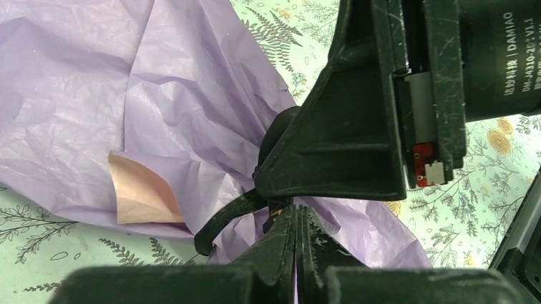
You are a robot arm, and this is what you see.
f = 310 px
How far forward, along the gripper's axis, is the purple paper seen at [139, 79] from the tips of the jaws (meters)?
About 0.106 meters.
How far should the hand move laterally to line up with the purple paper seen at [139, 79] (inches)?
4.4 inches to the left.
